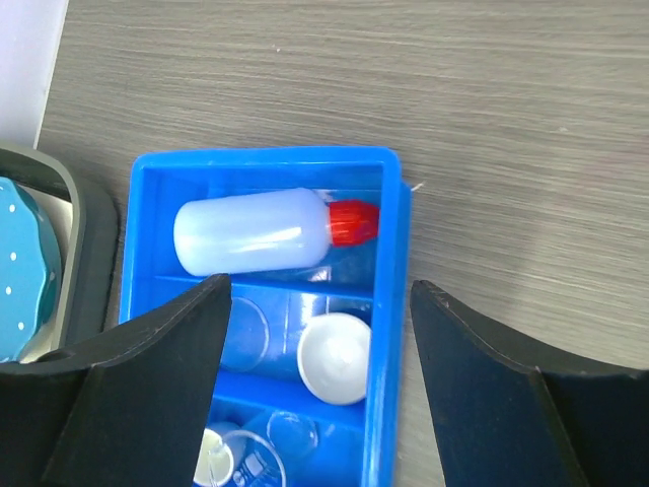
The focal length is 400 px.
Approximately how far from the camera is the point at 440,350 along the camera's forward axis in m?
0.112

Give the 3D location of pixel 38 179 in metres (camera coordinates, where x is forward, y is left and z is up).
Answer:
(0.407, 0.298, 0.066)

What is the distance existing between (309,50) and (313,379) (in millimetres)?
272

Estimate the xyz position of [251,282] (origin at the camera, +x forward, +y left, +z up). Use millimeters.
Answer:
(314, 58, -31)

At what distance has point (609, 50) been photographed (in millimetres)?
267

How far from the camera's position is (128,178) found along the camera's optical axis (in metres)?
0.399

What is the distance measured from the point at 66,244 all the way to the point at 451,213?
0.346 meters

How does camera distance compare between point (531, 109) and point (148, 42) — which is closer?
point (531, 109)

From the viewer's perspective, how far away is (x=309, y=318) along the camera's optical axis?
32.4cm

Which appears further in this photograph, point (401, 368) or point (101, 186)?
point (101, 186)

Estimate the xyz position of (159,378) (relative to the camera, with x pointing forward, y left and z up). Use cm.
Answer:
(9.0, 3.8, -3.1)

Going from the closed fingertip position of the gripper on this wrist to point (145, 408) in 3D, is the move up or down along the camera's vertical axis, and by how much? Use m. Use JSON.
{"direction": "down", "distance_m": 0.017}

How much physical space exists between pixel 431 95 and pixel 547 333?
0.630ft

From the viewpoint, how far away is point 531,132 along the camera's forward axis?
280 mm

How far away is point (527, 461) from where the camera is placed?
0.068 meters

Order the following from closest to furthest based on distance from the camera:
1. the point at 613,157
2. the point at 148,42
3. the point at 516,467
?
the point at 516,467, the point at 613,157, the point at 148,42

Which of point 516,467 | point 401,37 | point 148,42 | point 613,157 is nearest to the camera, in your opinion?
point 516,467

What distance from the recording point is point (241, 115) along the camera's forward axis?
35.9 centimetres

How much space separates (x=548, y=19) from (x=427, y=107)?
100 millimetres

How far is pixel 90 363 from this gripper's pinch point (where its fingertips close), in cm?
8.8

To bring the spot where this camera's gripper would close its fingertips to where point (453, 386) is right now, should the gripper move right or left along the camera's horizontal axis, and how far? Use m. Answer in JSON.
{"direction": "right", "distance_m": 0.035}

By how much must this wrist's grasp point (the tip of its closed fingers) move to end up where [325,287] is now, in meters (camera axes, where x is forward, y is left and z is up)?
(0.160, -0.002, -0.017)

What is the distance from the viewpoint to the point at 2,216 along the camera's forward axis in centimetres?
37.5

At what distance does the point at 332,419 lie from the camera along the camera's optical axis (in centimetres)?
26.1

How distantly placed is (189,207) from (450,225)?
196mm

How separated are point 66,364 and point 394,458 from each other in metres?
0.285

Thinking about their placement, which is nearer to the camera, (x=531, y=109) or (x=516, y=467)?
(x=516, y=467)
